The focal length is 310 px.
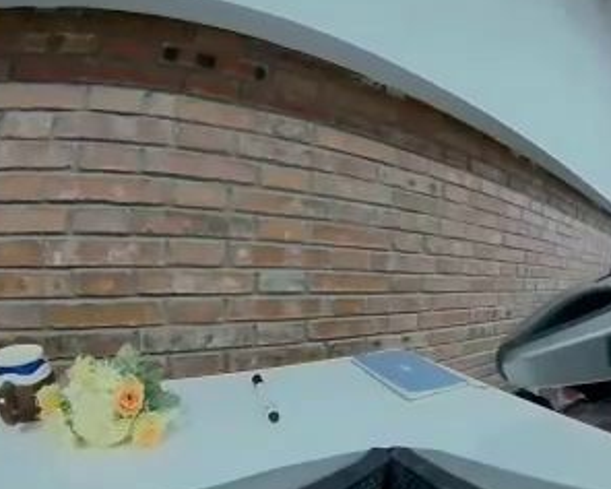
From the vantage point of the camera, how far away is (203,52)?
665 mm

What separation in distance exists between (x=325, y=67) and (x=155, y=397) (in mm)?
788

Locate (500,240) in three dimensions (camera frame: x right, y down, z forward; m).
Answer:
(0.732, -0.036, 1.038)

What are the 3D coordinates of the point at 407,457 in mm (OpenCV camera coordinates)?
(30, 68, 82)

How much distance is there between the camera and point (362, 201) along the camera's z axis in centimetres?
81.0

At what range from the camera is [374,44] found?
2.170 feet

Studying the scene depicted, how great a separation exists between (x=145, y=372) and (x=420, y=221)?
2.537 feet

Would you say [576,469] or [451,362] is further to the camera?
[451,362]

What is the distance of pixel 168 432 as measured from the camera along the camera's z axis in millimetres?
364

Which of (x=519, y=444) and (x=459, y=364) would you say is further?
(x=459, y=364)

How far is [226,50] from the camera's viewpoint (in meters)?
0.683

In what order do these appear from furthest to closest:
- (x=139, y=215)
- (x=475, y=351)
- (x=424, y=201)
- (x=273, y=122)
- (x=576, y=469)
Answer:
(x=475, y=351) > (x=424, y=201) > (x=273, y=122) > (x=139, y=215) > (x=576, y=469)

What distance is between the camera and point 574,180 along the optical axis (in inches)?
44.68

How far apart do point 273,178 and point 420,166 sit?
0.440 meters

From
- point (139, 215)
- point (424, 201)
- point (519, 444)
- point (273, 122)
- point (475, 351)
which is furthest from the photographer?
point (475, 351)

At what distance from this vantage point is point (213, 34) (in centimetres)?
67.1

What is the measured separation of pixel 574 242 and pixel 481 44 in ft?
4.076

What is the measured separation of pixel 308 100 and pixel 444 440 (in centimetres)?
76.3

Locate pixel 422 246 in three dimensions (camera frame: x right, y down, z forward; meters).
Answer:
(0.342, 0.000, 0.887)

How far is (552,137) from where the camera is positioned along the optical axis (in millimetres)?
964

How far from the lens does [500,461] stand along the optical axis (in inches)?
10.43

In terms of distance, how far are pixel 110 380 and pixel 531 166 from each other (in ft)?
4.960

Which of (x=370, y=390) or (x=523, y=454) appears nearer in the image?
(x=523, y=454)
